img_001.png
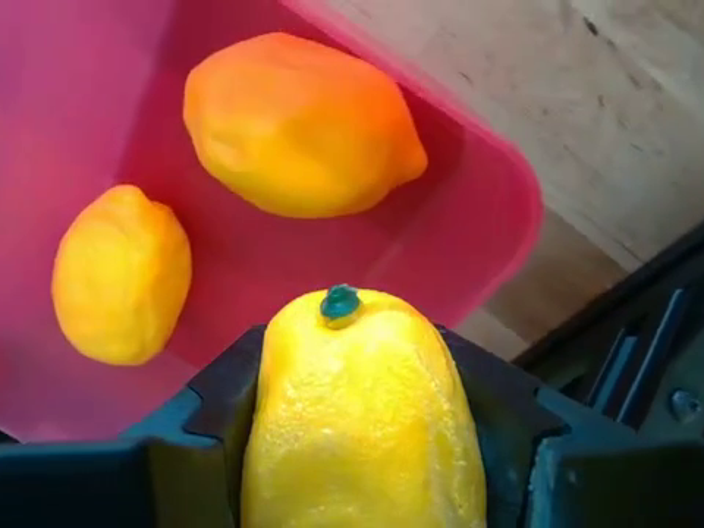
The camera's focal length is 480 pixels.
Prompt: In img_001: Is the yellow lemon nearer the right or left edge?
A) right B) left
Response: B)

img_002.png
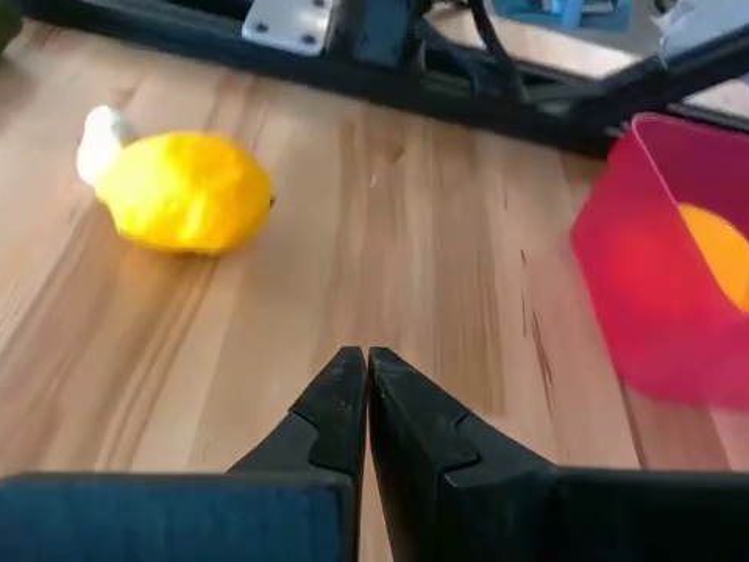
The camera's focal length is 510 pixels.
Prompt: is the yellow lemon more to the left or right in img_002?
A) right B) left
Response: B)

